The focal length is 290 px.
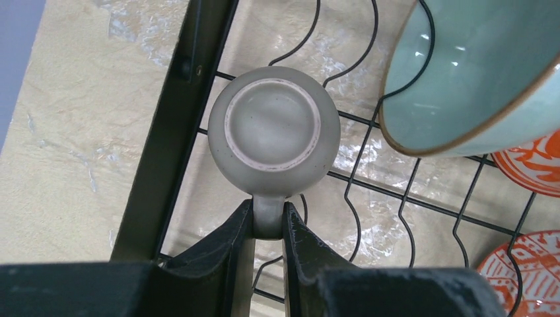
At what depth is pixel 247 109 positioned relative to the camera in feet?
0.39

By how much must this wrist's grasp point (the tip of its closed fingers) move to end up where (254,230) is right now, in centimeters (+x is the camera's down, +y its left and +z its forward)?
(0.7, 0.6, -2.1)

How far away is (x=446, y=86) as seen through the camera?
0.16 m

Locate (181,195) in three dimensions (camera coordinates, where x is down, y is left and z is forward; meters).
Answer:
(0.026, 0.075, 0.208)

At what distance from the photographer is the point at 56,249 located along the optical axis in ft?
0.73

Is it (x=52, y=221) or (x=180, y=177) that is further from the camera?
(x=52, y=221)

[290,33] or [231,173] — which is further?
[290,33]

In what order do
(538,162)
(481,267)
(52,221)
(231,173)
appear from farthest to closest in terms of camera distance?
(52,221) > (481,267) > (538,162) > (231,173)

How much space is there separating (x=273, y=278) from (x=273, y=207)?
0.11 metres

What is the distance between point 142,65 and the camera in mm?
205

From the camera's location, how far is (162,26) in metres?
0.20

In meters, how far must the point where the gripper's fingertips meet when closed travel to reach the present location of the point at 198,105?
0.08

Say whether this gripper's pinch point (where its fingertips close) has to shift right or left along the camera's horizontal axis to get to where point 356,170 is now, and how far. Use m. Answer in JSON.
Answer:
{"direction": "right", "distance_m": 0.058}

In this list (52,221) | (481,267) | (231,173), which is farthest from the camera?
(52,221)

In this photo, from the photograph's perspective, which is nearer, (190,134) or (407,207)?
(190,134)

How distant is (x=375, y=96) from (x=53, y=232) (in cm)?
26.5

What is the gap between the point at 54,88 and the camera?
21.1 centimetres

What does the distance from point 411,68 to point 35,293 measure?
7.55 inches

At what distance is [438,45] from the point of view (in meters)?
0.17

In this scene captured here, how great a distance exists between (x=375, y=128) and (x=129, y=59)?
182mm

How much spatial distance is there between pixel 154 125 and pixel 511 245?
216 mm

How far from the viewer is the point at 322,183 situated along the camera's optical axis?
0.660 ft

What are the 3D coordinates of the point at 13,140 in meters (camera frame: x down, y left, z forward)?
(-0.015, 0.207, 0.216)

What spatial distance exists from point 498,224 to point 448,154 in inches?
5.01

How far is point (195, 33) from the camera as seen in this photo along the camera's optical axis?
0.438ft

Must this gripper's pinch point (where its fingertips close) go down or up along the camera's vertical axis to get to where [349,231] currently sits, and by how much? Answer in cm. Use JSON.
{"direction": "down", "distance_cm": 2.6}

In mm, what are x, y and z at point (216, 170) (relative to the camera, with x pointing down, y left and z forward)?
(8, 48, 205)
